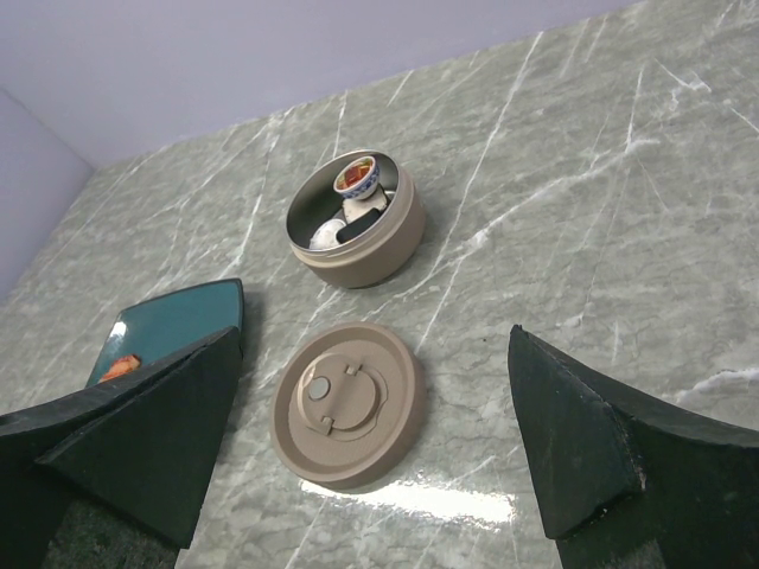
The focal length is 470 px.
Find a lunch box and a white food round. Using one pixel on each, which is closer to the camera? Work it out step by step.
Lunch box: pixel (357, 227), depth ~ 36.1 cm
White food round: pixel (329, 234), depth ~ 39.7 cm
Compare the depths: 36.1 < 39.7
Answer: lunch box
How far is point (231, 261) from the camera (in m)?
0.498
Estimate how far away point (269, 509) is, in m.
0.318
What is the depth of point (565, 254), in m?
0.330
